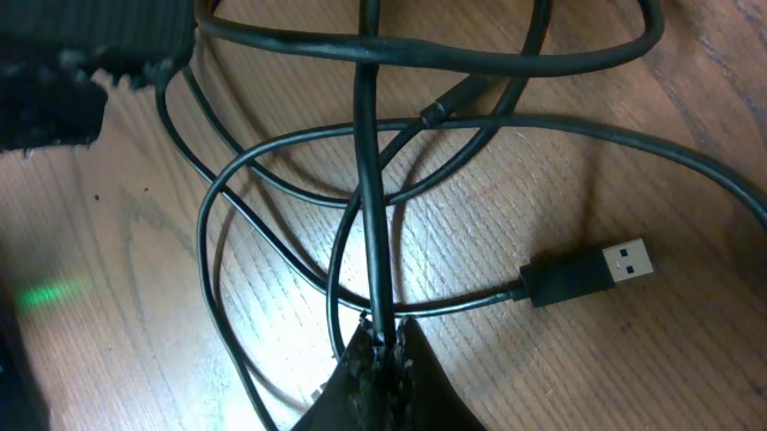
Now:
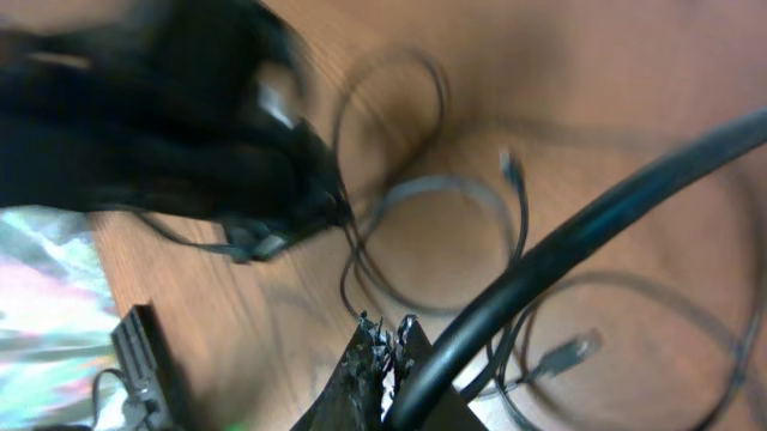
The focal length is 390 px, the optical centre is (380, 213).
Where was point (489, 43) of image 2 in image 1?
out of view
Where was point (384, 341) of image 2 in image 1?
on the gripper
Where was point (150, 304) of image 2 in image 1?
out of view
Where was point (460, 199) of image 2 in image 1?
out of view
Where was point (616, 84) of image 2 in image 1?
out of view
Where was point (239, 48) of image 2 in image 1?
out of view
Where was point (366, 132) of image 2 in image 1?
out of view
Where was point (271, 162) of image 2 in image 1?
out of view
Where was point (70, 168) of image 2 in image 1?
out of view
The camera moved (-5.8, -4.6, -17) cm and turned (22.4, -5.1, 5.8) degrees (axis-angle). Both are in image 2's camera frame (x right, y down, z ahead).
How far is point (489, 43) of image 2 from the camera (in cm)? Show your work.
In image 1: out of view, so can't triangulate
Depth ≈ 38.8 cm
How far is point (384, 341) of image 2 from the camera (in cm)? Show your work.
In image 1: it moves with the camera, so can't triangulate
Depth ≈ 8.6 cm
